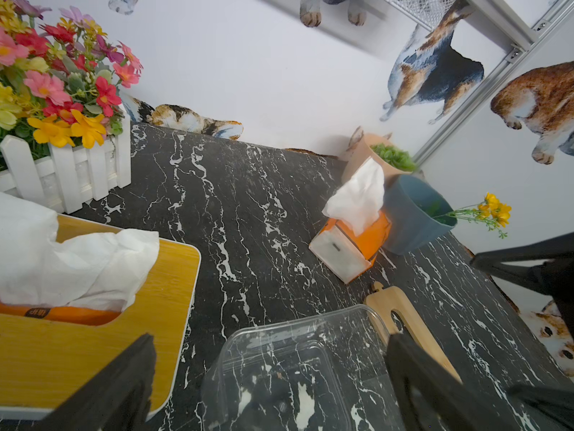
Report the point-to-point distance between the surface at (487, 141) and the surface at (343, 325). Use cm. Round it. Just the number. 70
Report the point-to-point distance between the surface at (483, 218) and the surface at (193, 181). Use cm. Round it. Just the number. 56
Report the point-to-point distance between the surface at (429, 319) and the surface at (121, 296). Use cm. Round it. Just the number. 51
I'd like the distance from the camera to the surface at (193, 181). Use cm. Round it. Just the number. 42
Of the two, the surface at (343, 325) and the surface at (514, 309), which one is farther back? surface at (514, 309)
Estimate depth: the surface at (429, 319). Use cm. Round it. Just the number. 47
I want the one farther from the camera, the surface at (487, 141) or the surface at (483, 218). surface at (487, 141)
